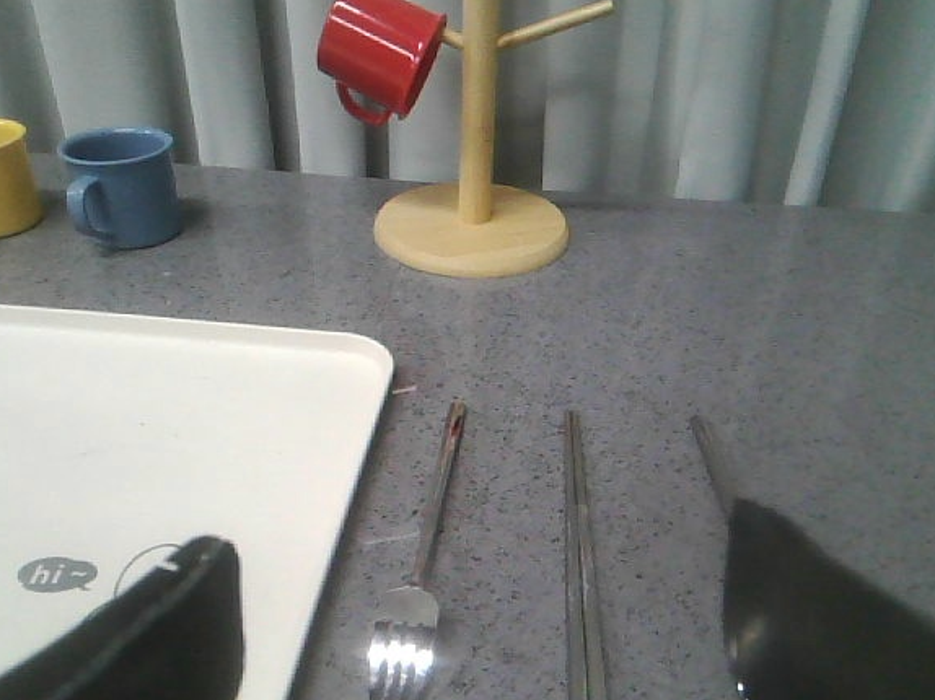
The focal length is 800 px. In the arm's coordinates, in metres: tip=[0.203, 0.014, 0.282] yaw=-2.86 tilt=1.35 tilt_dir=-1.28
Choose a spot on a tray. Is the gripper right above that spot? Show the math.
Tray: at (121, 437)
Spot straight below the gripper: below the image
Gap right in the image ≈ -0.185 m
Gap up in the image ≈ 0.239 m
Image right, in the arm's axes = (cos(yaw), sin(yaw)) = (cos(-2.86), sin(-2.86)) = (-0.961, -0.278)
Image up, in the arm's axes = (-sin(yaw), cos(yaw)) = (0.278, -0.961)
Move = gap right · image right + gap up · image up = -0.185 · (-0.961, -0.278) + 0.239 · (0.278, -0.961) = (0.244, -0.178) m
Target = tip + move = (0.203, 0.014) + (0.244, -0.178) = (0.447, -0.164) m
Length of the move = √(0.244² + (-0.178)²) = 0.302 m
Lined up (within 0.02 m)? 0.302 ≥ 0.02, so no
